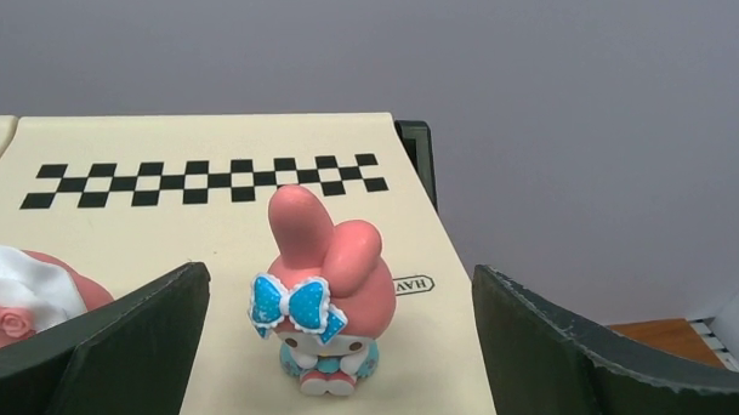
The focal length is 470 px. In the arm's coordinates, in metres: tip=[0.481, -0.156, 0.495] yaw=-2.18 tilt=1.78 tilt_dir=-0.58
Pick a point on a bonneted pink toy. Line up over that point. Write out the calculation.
Bonneted pink toy: pixel (24, 291)
Going straight down, the gripper lands at: (339, 276)
Gap right in the picture ≈ -0.082 m
Gap up in the picture ≈ -0.021 m
Picture right, in the arm's axes = (cos(yaw), sin(yaw)) = (cos(-2.18), sin(-2.18)) = (-0.572, -0.820)
Picture up, in the arm's axes = (-sin(yaw), cos(yaw)) = (0.820, -0.572)
Move = gap right × picture right + gap up × picture up = -0.082 × (-0.572, -0.820) + (-0.021) × (0.820, -0.572) = (0.030, 0.079) m
New position = tip + move = (0.481, -0.156) + (0.030, 0.079) = (0.511, -0.077) m
Length of the move = √(0.030² + 0.079²) = 0.085 m
Already lined up (within 0.02 m)? 0.085 ≥ 0.02, so no
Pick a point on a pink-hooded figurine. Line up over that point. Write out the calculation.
Pink-hooded figurine: pixel (324, 296)
Going straight down, the gripper lands at: (339, 276)
Gap right in the picture ≈ -0.004 m
Gap up in the picture ≈ -0.014 m
Picture right, in the arm's axes = (cos(yaw), sin(yaw)) = (cos(-2.18), sin(-2.18)) = (-0.572, -0.820)
Picture up, in the arm's axes = (-sin(yaw), cos(yaw)) = (0.820, -0.572)
Move = gap right × picture right + gap up × picture up = -0.004 × (-0.572, -0.820) + (-0.014) × (0.820, -0.572) = (-0.009, 0.011) m
New position = tip + move = (0.481, -0.156) + (-0.009, 0.011) = (0.472, -0.145) m
Length of the move = √((-0.009)² + 0.011²) = 0.014 m
Already lined up (within 0.02 m)? 0.014 < 0.02, so yes
